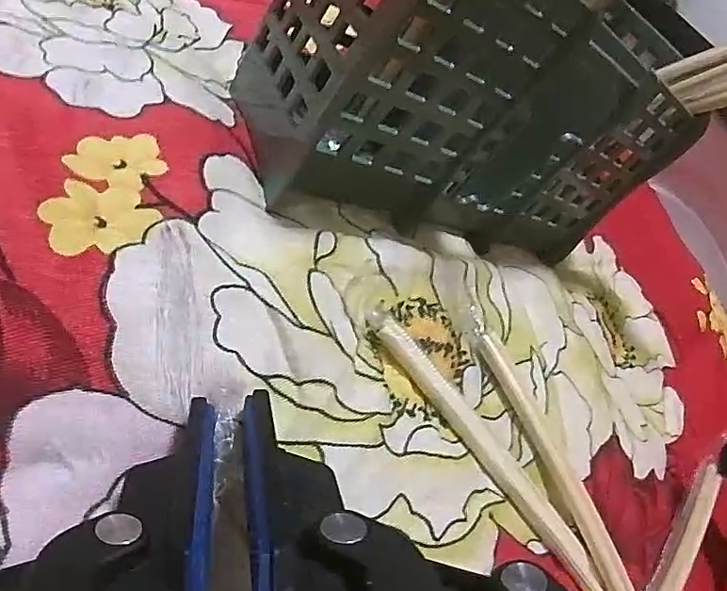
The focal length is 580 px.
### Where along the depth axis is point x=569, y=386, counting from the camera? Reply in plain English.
Depth: 0.214 metres.

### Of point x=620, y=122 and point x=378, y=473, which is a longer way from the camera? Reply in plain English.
Point x=620, y=122 sits farther back.

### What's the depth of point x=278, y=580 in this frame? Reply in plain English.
About 0.073 metres from the camera.

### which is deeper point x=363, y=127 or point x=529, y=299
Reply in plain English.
Point x=529, y=299 sits farther back.

